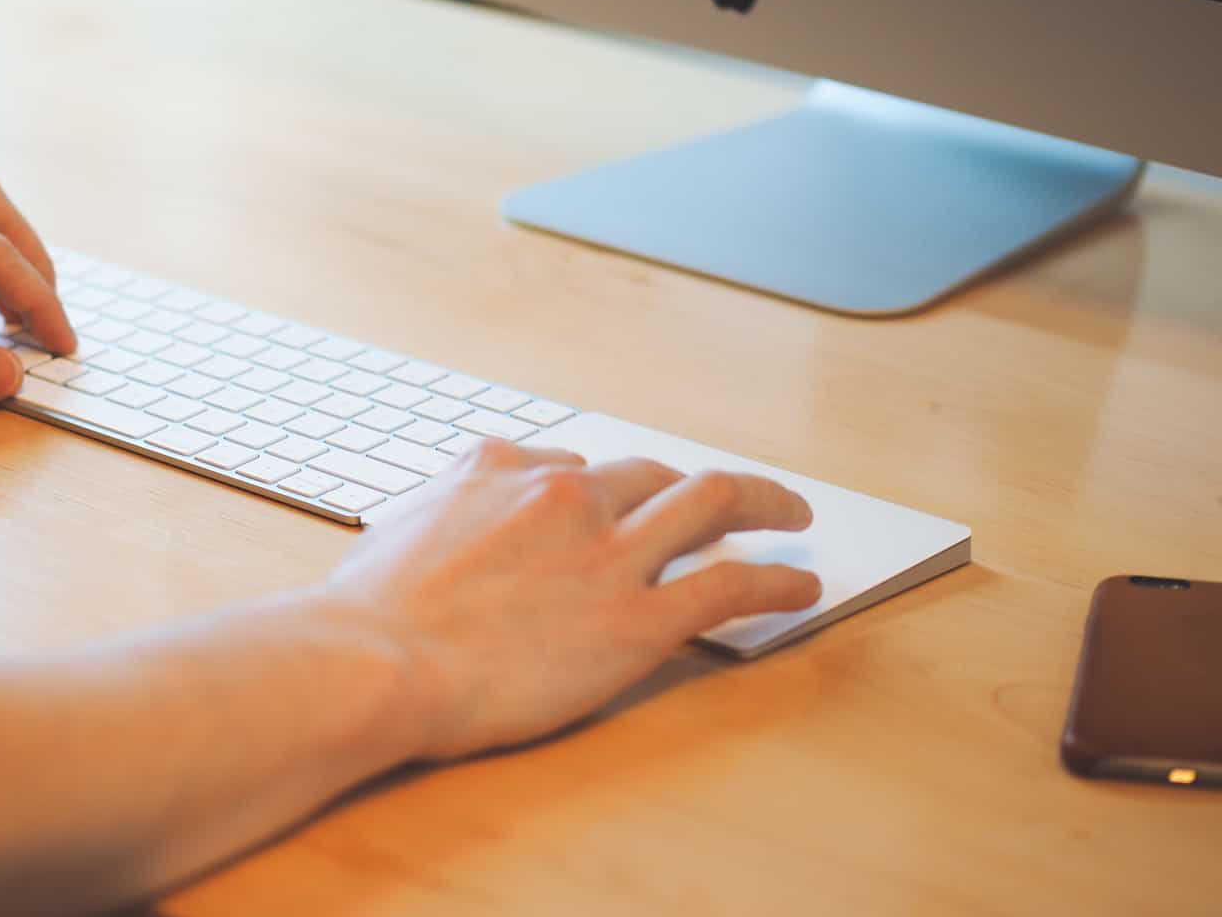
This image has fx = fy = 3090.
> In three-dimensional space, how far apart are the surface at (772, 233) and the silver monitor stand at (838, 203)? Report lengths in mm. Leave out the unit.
41
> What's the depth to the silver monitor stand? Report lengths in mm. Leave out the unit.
1169
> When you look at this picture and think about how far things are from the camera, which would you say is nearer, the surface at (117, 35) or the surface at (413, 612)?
surface at (413, 612)
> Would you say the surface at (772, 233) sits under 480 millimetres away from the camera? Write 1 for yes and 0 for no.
0
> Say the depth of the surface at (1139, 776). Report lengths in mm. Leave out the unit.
833
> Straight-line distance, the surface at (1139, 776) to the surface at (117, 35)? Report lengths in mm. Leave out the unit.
665
